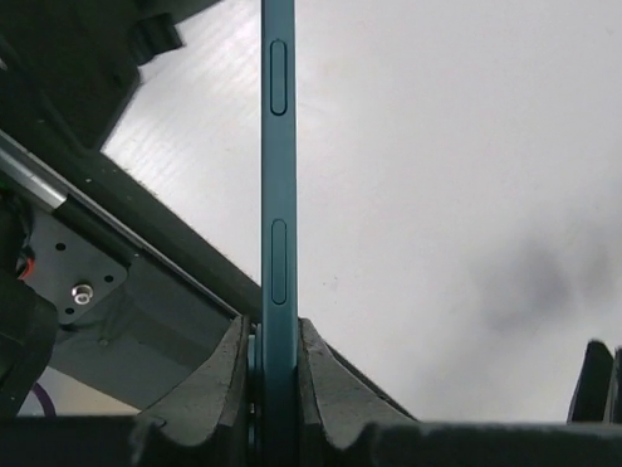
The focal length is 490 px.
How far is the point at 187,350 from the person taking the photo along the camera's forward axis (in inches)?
16.05

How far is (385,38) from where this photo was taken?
308mm

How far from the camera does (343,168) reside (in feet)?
1.16

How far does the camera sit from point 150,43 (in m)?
0.22

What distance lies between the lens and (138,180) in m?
0.31

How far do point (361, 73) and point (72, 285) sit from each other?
23.9cm

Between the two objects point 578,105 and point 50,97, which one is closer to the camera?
point 50,97

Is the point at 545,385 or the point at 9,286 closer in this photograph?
the point at 9,286

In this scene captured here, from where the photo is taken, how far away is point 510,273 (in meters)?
0.48

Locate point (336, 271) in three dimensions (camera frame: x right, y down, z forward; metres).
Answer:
(0.020, 0.032, 0.410)

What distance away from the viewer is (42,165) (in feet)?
0.96

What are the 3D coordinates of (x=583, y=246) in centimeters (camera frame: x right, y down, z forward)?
(26.3, 1.3, 49.0)

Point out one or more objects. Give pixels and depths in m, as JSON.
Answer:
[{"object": "teal phone", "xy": [278, 146], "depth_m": 0.112}, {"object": "phone stand", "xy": [83, 20], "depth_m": 0.177}]

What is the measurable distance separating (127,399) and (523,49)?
1.355 ft

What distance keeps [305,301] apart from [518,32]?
0.25 metres

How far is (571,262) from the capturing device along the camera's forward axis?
50.0cm

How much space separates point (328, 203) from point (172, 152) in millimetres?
119

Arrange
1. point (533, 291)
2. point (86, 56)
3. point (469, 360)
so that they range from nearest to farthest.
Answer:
point (86, 56) < point (533, 291) < point (469, 360)
